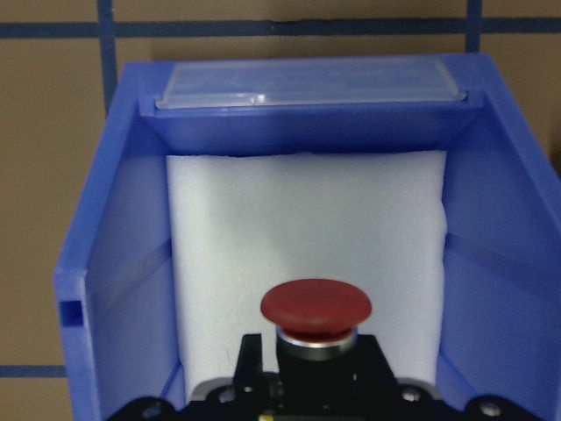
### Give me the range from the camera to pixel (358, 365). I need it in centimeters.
13.9cm from the camera.

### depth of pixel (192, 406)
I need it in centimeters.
11.2cm or so.

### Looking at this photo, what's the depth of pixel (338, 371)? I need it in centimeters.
Close to 13.1cm.

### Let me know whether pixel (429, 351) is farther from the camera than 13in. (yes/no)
No

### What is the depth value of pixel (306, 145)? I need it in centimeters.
It's about 24.1cm away.

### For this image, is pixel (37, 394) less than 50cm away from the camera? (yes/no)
Yes

